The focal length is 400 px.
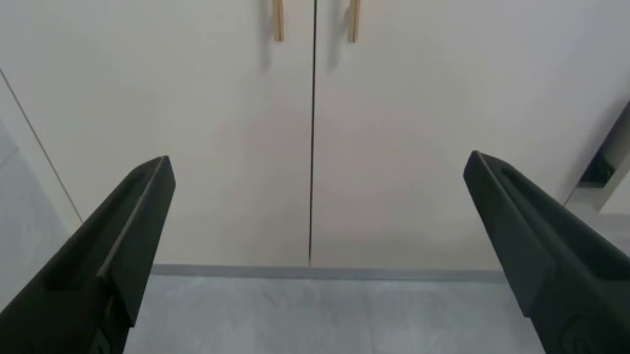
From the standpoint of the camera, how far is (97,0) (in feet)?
1.320

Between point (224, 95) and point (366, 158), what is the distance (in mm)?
217

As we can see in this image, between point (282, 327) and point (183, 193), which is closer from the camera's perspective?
point (183, 193)

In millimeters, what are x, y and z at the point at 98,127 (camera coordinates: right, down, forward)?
(-291, -66, 510)

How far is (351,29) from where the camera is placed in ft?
1.364

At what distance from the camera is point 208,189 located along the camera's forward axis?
598 millimetres

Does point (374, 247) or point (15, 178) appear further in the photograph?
point (374, 247)

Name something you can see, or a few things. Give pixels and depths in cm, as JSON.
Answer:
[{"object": "cabinet doors", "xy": [311, 96], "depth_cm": 49.7}]

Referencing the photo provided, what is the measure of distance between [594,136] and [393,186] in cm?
28.0

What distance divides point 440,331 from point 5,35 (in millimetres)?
828

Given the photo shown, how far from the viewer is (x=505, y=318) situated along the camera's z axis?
31.33 inches

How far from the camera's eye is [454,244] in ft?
2.349

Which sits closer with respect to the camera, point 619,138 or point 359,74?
point 359,74

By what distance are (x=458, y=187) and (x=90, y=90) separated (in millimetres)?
537

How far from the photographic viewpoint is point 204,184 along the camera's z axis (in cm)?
58.9

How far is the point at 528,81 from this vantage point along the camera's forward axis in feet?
1.638

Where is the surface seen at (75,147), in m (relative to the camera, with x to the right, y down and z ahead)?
(-0.337, -0.042, 0.530)

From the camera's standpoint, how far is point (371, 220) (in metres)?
0.665
